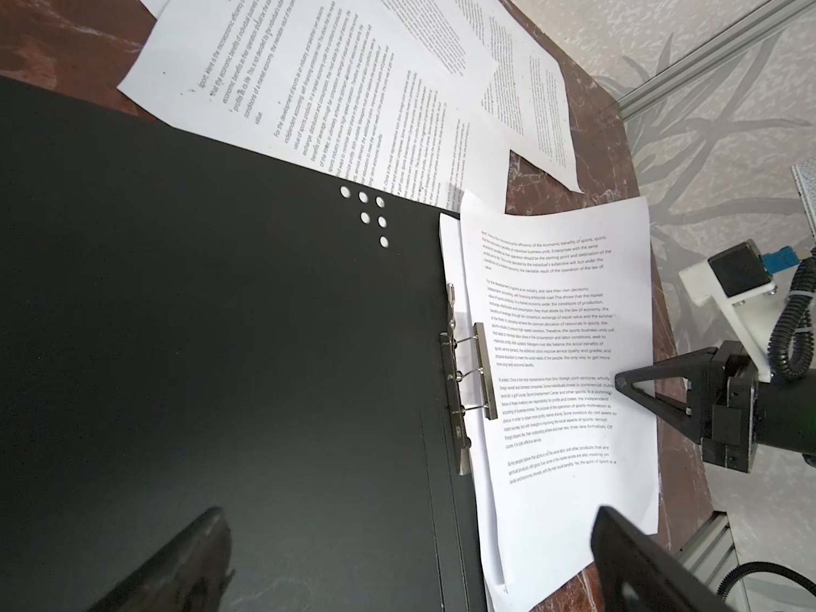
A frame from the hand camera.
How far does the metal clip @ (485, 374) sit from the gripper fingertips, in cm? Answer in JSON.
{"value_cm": 18.4}
